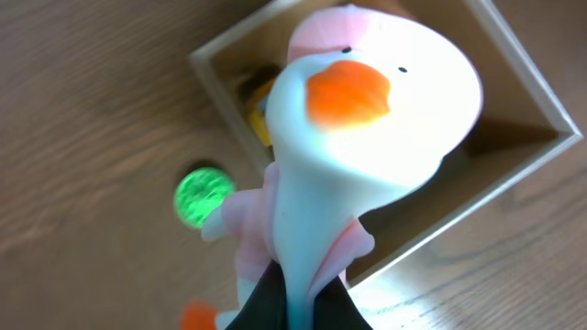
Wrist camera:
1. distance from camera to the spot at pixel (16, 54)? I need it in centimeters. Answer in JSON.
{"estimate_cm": 29.5}
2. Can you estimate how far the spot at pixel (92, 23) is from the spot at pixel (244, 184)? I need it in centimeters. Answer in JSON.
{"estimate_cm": 22.5}
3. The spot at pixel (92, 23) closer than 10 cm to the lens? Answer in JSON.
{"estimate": false}
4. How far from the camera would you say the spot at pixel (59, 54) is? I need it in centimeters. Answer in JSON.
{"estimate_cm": 29.6}
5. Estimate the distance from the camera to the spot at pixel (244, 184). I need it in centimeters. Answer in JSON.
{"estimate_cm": 29.2}
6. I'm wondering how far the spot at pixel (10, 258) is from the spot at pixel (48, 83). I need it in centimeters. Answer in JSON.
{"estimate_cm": 17.3}
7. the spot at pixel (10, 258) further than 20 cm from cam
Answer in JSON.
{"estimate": true}
